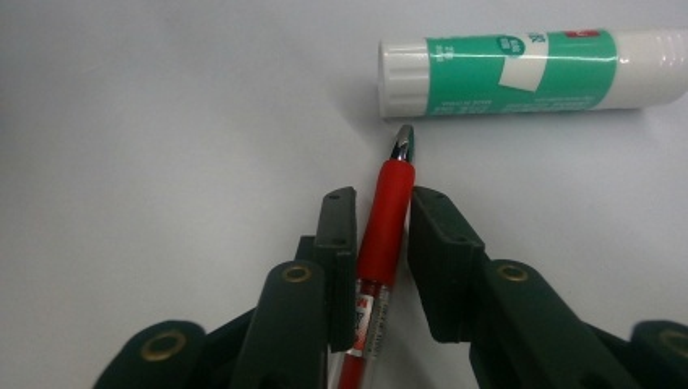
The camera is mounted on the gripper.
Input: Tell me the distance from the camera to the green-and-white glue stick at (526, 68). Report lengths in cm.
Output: approximately 10.8cm
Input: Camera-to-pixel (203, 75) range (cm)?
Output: approximately 13.7cm
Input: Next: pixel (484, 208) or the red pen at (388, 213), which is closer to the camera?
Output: the red pen at (388, 213)
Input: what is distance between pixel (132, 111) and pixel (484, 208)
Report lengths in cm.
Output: approximately 13.1cm
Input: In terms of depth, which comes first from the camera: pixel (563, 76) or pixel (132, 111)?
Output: pixel (563, 76)
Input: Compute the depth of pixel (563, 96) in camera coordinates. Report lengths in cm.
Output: approximately 11.2cm
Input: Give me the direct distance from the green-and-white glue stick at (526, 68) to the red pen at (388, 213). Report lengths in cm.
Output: approximately 6.4cm
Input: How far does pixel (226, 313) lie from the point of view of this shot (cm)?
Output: approximately 10.2cm
